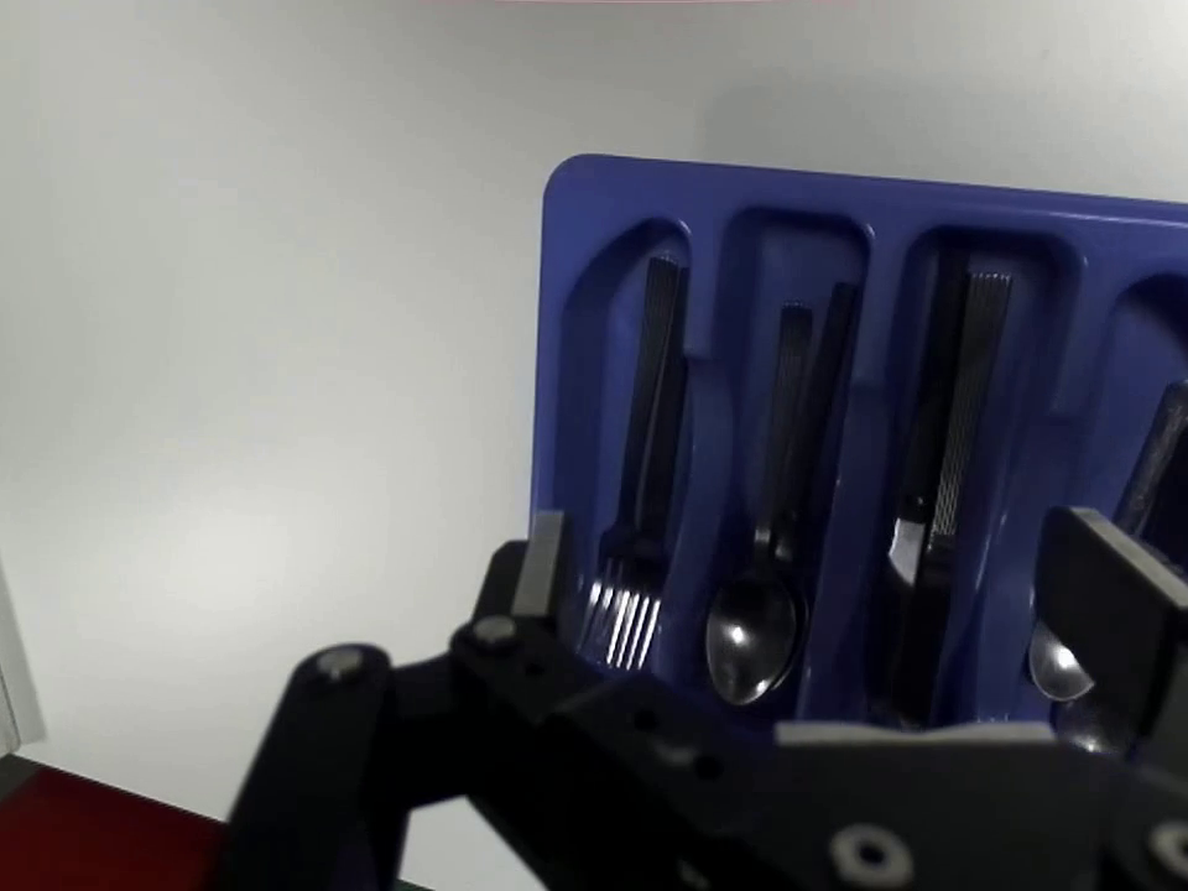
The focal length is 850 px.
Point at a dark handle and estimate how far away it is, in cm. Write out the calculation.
Pixel: (793, 317)
Opposite edges: (766, 563), (798, 305)
Size in pixels = √((798 − 766)² + (563 − 305)²) = 260 px
True size ≈ 11.6 cm
Distance = focal length × true size / size in pixels = 850 × 11.6 / 260 = 37.9 cm
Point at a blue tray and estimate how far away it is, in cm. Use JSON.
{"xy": [1167, 292], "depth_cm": 28.8}
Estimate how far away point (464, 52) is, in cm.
39.6
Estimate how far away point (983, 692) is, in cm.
35.9
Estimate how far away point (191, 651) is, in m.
0.594
